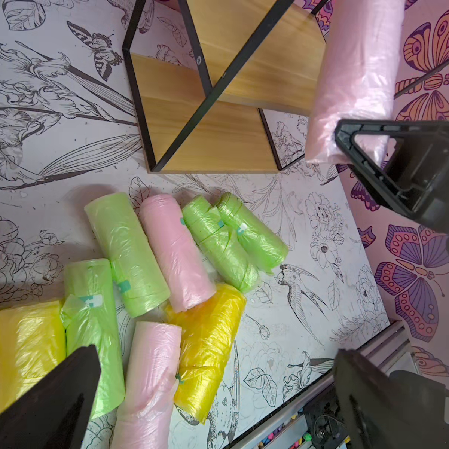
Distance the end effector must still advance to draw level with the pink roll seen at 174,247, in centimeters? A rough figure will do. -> 20cm
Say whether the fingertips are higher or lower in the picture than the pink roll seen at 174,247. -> Lower
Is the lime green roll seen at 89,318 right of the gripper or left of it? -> Left
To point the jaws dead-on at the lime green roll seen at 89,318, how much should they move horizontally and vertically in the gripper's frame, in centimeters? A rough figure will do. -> 12cm left and 10cm down
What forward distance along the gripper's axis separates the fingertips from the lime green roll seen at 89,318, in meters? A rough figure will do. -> 0.11m
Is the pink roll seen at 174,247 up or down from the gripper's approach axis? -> Down
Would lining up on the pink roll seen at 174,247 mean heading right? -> No
